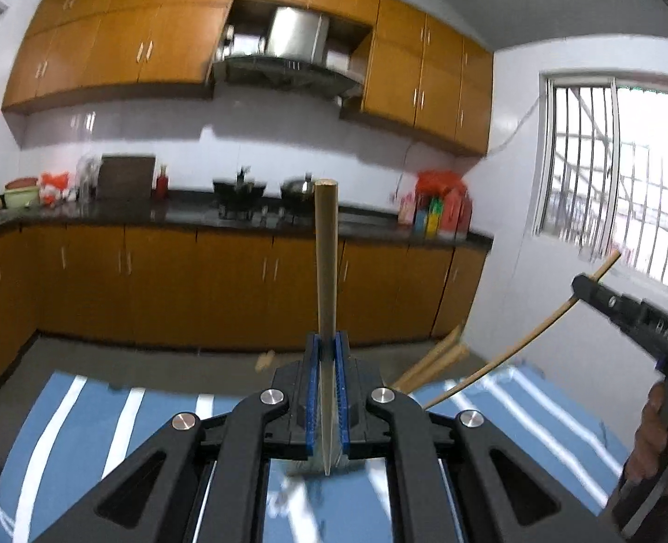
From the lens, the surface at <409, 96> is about 157 cm away.
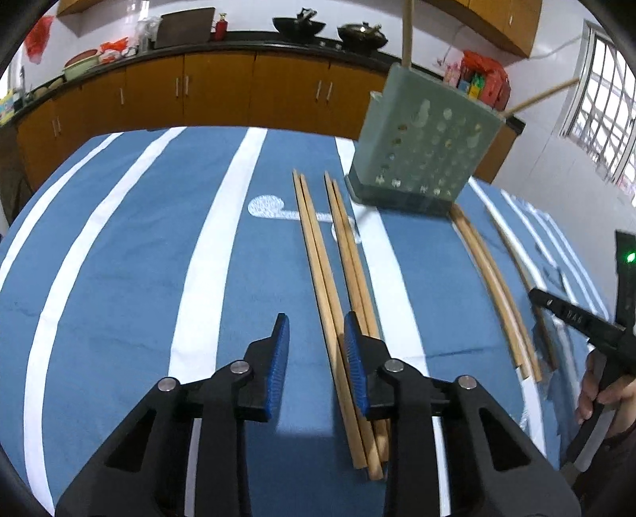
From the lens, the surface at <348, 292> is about 17 cm away.
